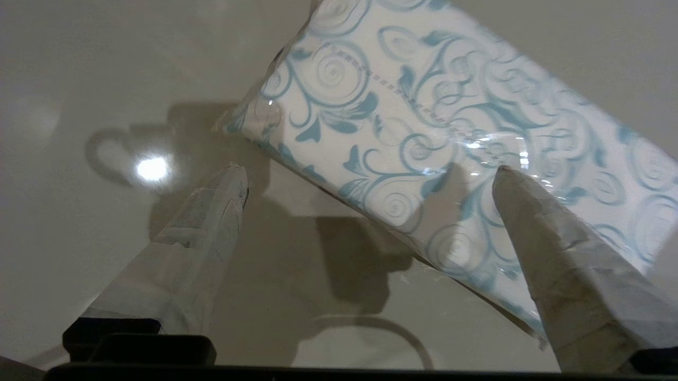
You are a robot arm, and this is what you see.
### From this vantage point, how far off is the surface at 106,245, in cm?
The depth is 17.5 centimeters.

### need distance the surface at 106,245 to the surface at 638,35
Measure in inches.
13.1 inches or so.

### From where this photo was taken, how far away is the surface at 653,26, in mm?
It's roughly 220 millimeters from the lens.

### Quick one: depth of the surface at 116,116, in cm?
The camera is 17.6 centimeters from the surface at 116,116.

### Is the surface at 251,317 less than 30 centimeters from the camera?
yes

